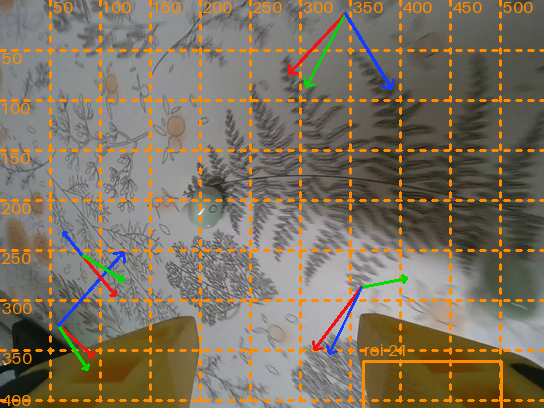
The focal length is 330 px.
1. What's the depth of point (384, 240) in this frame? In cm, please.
approx. 13.6 cm
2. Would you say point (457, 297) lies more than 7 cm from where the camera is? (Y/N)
Y
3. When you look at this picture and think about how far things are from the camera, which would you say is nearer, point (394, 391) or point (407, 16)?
point (394, 391)
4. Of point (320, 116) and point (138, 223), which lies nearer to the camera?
point (320, 116)
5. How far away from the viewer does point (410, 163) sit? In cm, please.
approx. 12.6 cm
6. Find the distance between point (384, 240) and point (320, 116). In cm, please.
approx. 5.8 cm
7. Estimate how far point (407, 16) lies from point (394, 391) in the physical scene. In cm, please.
approx. 12.0 cm
